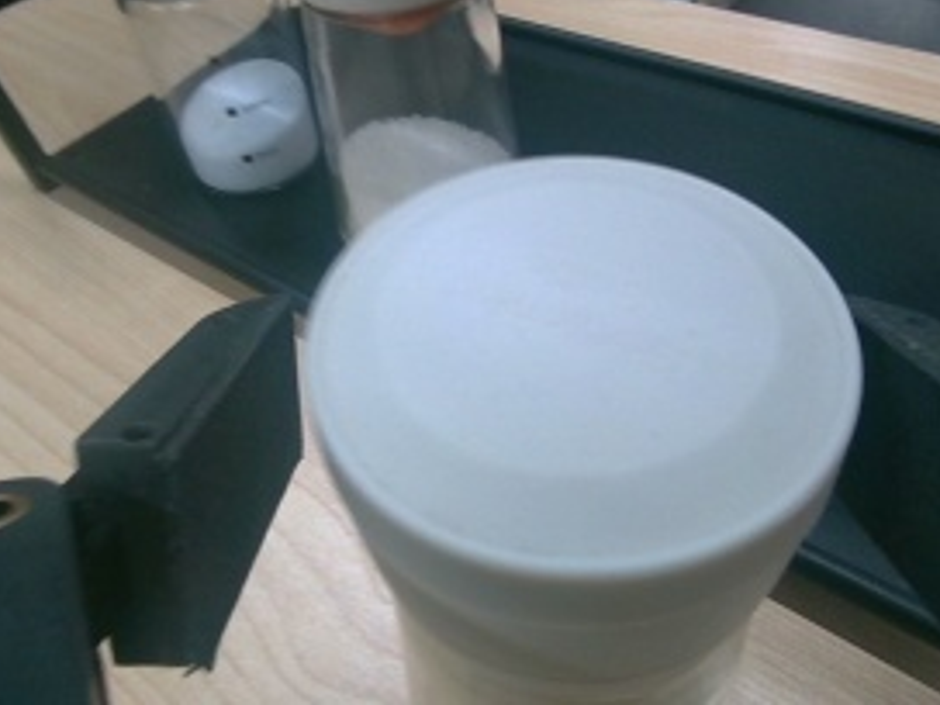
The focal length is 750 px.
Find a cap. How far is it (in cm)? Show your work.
Pixel: (585, 347)
Opposite edges: (316, 430), (851, 430)
Size in the image = 851 - 316 = 535 px
True size ≈ 5.0 cm
Depth = focal length · true size / size in the image = 750 · 5.0 / 535 = 7.0 cm
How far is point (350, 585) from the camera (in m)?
0.205
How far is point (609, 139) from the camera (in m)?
0.314
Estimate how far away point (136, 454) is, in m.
0.065
